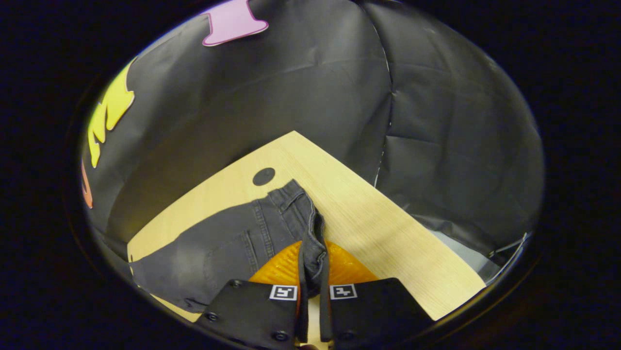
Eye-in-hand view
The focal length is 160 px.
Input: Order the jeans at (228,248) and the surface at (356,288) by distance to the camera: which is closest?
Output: the surface at (356,288)
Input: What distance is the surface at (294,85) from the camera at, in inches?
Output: approx. 12.5 inches
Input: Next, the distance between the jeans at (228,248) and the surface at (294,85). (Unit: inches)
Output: approx. 16.0 inches
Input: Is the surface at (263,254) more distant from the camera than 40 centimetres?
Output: no
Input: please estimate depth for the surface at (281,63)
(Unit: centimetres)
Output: approx. 26.7 centimetres
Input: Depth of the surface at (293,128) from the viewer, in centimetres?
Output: approx. 39.6 centimetres
